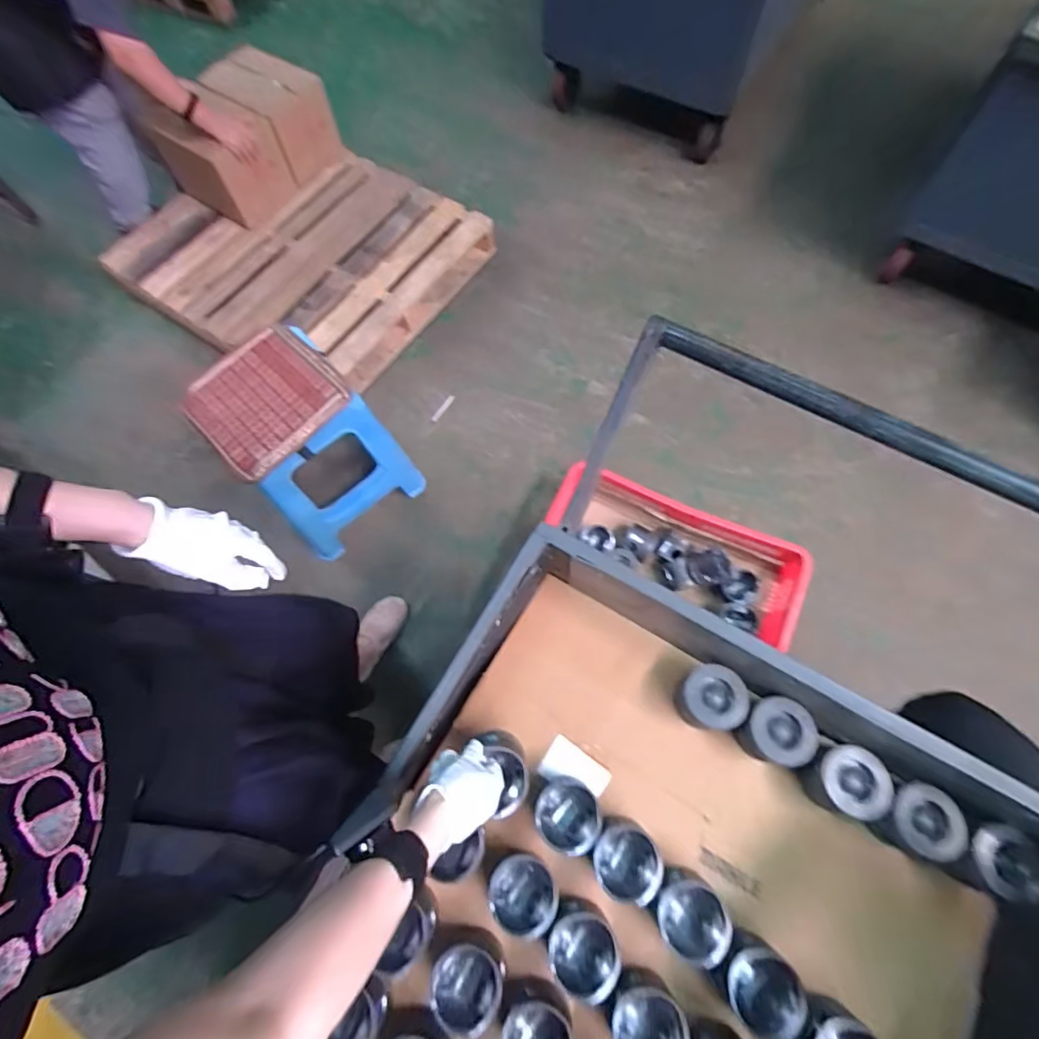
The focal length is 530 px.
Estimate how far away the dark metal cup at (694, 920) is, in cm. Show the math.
Opposite edges: (660, 892), (728, 950)
Actual size: about 11.5 cm
Apparent size = sqrt((728 - 660)^2 + (950 - 892)^2) = 89 px
Depth = focal length * actual size / apparent size = 530 * 11.5 / 89 = 68.5 cm
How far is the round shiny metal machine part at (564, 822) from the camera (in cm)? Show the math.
Opposite edges: (568, 777), (568, 856)
Actual size: about 10.8 cm
Apparent size = 856 - 777 = 79 px
Depth = focal length * actual size / apparent size = 530 * 10.8 / 79 = 72.5 cm
